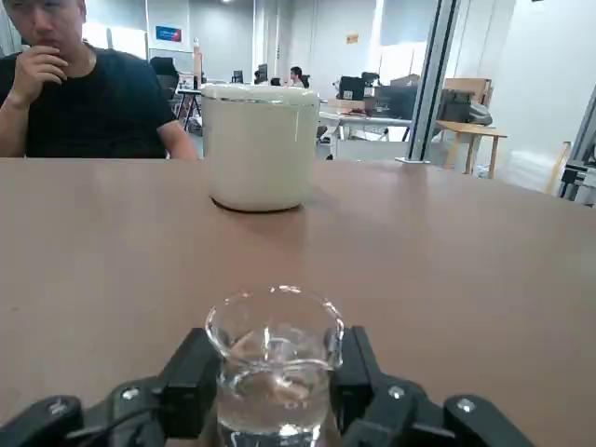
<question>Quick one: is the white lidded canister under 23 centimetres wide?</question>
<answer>yes</answer>
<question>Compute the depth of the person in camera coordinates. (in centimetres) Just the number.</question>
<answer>101.2</answer>
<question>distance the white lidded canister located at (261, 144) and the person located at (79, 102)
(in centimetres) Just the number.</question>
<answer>89.6</answer>
